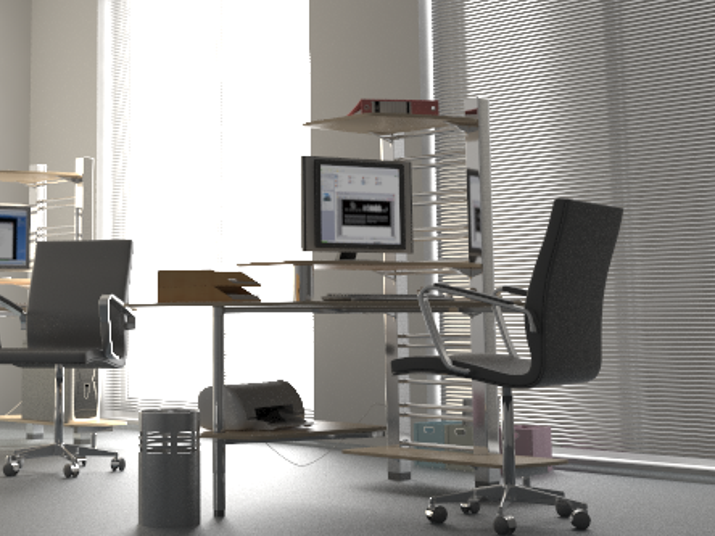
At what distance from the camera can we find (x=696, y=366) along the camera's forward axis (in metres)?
6.22

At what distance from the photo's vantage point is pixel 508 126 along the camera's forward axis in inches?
272

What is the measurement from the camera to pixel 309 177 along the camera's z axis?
561cm

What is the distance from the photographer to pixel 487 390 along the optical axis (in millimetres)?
5806

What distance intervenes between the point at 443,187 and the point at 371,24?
0.98 meters

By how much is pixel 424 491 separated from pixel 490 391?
1.55 feet

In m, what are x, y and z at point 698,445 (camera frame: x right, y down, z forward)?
(1.41, 0.73, 6.21)

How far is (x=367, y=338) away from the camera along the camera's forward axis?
24.4 ft

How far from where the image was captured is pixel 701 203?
6199 mm

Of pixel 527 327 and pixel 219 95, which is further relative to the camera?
pixel 219 95

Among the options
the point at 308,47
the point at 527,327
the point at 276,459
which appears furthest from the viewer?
the point at 308,47

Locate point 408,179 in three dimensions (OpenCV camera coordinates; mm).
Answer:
(206, -363, 5876)

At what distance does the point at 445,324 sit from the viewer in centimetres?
717

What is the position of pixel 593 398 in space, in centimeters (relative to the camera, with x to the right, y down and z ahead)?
(104, 57, 657)

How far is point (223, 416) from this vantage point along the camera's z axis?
5003mm

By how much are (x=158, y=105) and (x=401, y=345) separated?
10.9 ft

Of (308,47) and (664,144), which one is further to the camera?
(308,47)

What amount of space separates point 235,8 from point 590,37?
2.66m

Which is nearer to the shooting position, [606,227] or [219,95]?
[606,227]

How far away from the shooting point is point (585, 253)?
15.7ft

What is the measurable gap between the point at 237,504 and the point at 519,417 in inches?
77.1

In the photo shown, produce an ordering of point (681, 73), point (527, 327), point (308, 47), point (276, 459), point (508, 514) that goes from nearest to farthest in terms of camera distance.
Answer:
1. point (527, 327)
2. point (508, 514)
3. point (681, 73)
4. point (276, 459)
5. point (308, 47)

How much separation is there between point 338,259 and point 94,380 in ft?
7.67
